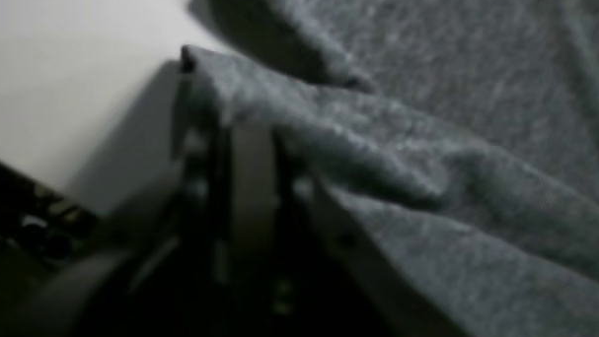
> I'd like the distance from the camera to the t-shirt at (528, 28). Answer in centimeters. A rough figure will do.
23 centimeters
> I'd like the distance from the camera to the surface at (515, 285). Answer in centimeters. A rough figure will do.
23 centimeters
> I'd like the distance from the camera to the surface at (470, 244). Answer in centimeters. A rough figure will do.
21 centimeters
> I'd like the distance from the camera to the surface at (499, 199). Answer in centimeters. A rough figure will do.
22 centimeters
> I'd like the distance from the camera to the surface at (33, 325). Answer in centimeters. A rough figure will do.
6 centimeters
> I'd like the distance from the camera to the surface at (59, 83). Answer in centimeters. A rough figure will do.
16 centimeters
